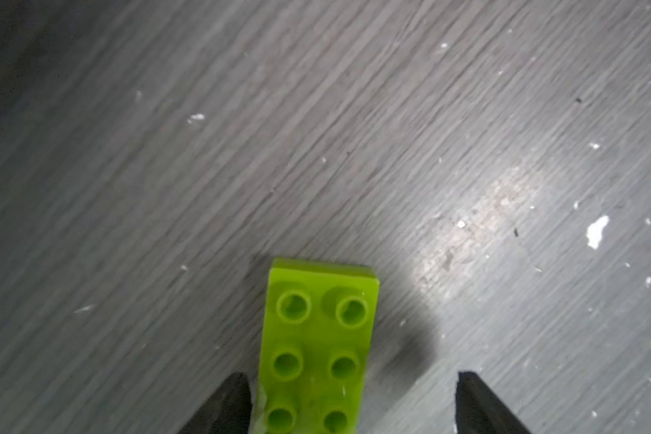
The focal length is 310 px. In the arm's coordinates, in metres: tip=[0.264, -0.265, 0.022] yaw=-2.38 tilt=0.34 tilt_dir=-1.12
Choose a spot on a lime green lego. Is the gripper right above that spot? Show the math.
Lime green lego: at (312, 374)
Spot straight below the gripper: (346, 396)
Gap right in the image ≈ -0.009 m
Gap up in the image ≈ 0.008 m
Image right, in the arm's axes = (cos(yaw), sin(yaw)) = (cos(-2.38), sin(-2.38)) = (-0.724, -0.690)
Image up, in the arm's axes = (-sin(yaw), cos(yaw)) = (0.690, -0.724)
Move = gap right × image right + gap up × image up = -0.009 × (-0.724, -0.690) + 0.008 × (0.690, -0.724) = (0.012, 0.000) m
Target = tip + move = (0.264, -0.265) + (0.012, 0.000) = (0.276, -0.265) m
Length of the move = √(0.012² + 0.000²) = 0.012 m
Lined up (within 0.02 m)? 0.012 < 0.02, so yes
